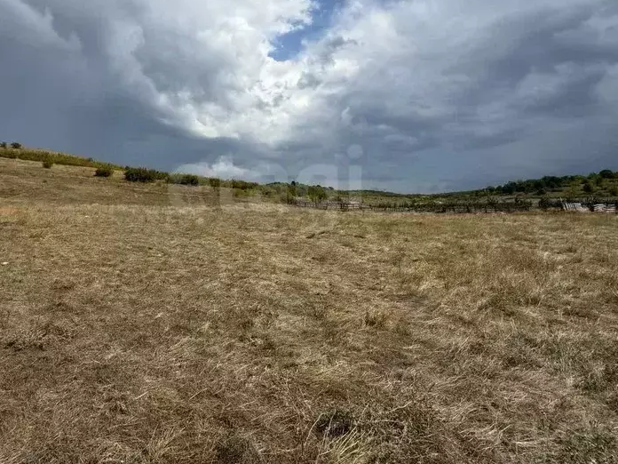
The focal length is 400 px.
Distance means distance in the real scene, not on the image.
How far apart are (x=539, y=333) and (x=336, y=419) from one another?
450 cm

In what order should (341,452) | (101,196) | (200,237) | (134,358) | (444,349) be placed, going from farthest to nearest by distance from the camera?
1. (101,196)
2. (200,237)
3. (444,349)
4. (134,358)
5. (341,452)

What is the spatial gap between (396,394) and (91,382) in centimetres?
363

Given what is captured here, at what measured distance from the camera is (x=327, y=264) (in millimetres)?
12468

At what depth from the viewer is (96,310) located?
7.03 meters

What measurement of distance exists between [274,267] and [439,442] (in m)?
7.71

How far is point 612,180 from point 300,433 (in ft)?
273

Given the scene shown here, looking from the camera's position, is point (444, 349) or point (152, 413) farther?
point (444, 349)

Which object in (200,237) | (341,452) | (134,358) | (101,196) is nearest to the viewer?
(341,452)

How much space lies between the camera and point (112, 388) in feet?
15.2

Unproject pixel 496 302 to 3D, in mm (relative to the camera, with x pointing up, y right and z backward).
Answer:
(-1413, 3832, -8920)

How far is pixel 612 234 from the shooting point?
63.5ft

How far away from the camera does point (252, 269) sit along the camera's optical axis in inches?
430

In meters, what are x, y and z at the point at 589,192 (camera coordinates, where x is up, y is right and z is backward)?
(5.74, 37.68, -58.15)

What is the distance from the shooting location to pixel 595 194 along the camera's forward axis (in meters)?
54.1

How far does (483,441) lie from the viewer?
4.20 metres

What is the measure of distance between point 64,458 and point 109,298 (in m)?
4.73

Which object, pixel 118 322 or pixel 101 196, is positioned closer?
pixel 118 322

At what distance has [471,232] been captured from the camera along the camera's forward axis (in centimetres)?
2059

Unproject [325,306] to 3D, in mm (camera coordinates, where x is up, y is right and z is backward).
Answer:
(-1471, 279, -8318)

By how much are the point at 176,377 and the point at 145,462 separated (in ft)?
5.18

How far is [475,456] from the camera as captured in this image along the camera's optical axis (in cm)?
398

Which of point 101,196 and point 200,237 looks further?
point 101,196
